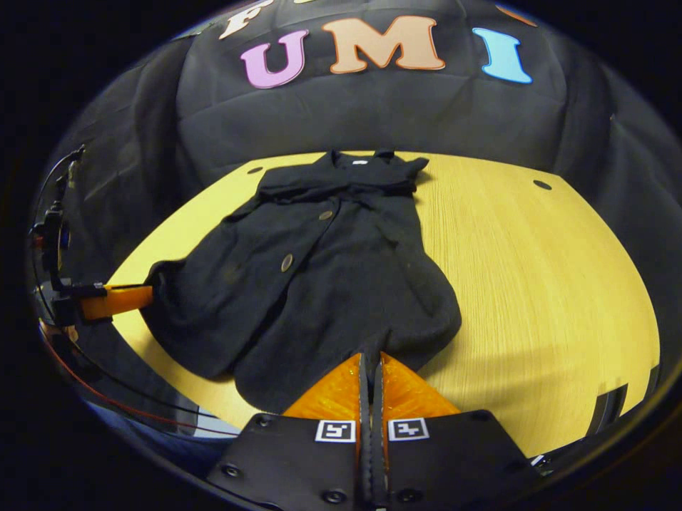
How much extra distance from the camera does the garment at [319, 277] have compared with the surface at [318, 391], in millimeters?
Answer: 151
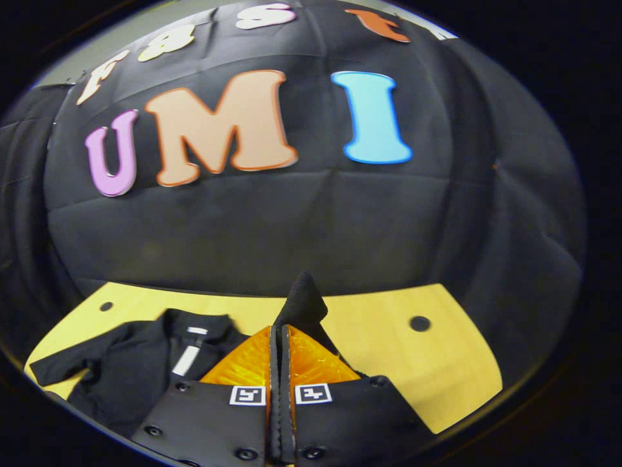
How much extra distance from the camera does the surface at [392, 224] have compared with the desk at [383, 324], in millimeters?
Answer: 112
